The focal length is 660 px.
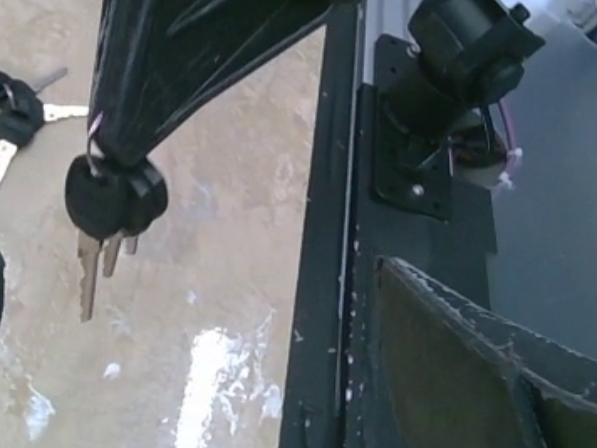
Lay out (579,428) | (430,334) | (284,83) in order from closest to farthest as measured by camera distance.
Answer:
(579,428) < (430,334) < (284,83)

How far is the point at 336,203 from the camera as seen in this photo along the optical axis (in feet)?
1.70

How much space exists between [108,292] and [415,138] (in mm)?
294

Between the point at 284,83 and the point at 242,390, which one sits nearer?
the point at 242,390

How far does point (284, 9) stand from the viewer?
7.53 inches

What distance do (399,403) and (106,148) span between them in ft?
0.32

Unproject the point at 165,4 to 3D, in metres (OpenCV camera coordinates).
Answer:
(-0.034, -0.057, 0.162)

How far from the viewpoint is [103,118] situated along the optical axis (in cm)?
16.8

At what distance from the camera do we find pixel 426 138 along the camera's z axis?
1.849 feet

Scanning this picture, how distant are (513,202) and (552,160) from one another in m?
0.09

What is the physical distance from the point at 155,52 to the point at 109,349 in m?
0.26

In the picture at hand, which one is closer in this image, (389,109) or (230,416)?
(230,416)

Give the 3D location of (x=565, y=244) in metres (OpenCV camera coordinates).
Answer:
(0.226, 0.015, 0.590)

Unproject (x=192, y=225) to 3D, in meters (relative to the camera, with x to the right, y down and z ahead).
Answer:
(-0.074, 0.001, 0.452)

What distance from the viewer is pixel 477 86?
0.49 meters

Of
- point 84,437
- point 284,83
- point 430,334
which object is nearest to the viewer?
point 430,334

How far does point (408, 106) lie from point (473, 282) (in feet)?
0.49

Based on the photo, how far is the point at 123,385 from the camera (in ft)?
1.24

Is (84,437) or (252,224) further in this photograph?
(252,224)

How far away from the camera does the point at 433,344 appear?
0.11 meters

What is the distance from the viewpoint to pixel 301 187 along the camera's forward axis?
0.51 meters

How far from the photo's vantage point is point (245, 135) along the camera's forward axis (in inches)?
20.22

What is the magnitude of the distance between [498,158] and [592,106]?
0.19 meters
